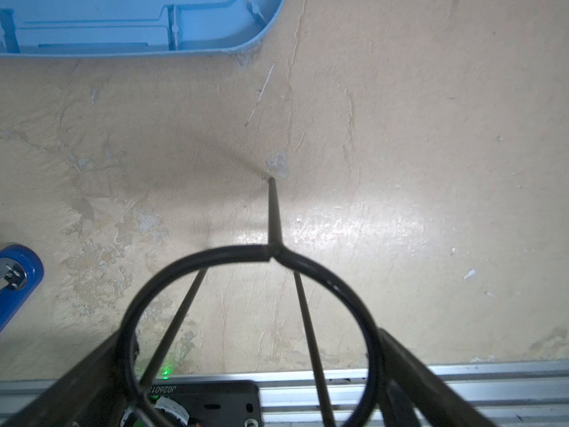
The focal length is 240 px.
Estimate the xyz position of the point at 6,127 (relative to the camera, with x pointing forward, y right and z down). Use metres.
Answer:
(0.145, -0.203, -0.059)

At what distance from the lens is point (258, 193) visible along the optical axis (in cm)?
17.5

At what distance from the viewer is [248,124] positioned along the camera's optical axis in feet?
0.527

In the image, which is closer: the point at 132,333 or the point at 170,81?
the point at 132,333

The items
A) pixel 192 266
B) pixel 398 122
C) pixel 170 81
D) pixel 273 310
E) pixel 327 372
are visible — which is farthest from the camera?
pixel 327 372

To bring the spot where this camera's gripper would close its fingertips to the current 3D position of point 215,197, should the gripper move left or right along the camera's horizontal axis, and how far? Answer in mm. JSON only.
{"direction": "left", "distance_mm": 38}

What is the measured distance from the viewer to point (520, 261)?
20.7cm

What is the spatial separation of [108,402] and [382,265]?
185mm

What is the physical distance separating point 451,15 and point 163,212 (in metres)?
0.221

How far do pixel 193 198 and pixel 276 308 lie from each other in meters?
0.110

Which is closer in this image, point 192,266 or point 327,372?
point 192,266

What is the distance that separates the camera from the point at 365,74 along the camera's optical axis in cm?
15.9

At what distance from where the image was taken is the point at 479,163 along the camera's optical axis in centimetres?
18.2

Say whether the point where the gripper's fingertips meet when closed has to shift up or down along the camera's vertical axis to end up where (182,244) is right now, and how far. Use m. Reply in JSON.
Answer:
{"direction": "up", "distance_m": 0.025}

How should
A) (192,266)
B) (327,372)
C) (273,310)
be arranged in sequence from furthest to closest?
1. (327,372)
2. (273,310)
3. (192,266)

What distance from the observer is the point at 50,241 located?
0.565 feet

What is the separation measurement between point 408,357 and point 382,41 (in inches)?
6.31

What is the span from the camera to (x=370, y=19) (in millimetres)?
150

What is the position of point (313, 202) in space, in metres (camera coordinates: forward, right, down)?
(0.181, 0.019, -0.008)

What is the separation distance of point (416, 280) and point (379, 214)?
2.45 inches

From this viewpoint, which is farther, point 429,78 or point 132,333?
point 429,78

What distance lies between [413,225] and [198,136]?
16.8 cm

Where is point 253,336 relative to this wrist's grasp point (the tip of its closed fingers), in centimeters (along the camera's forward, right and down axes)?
(11.7, -1.5, 5.3)

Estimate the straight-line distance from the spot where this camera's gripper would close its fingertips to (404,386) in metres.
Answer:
0.052

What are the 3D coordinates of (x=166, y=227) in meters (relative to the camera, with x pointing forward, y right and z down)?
(0.177, -0.093, 0.010)

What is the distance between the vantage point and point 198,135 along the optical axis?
6.28 inches

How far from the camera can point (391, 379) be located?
87 mm
